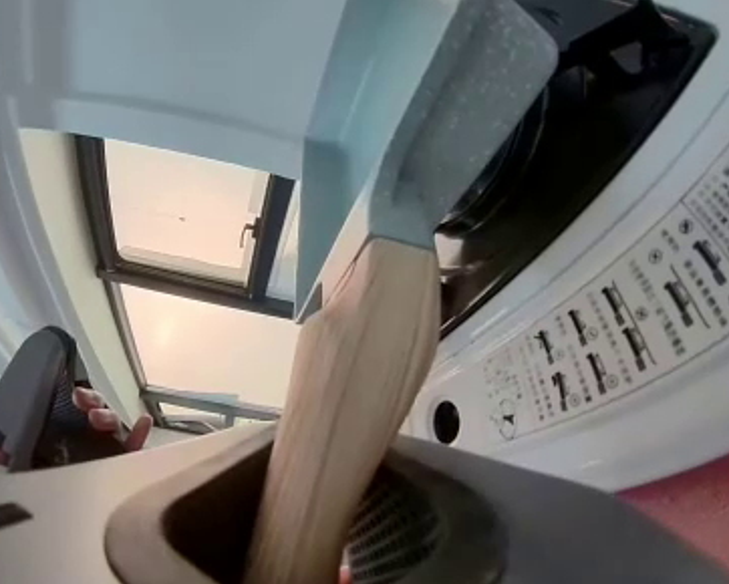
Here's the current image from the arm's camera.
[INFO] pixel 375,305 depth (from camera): 0.2 ft
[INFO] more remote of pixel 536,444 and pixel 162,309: pixel 162,309
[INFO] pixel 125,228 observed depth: 4.1 ft
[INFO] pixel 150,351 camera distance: 6.8 ft
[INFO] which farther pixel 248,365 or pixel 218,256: pixel 248,365
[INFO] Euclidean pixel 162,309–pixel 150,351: 2.2 ft
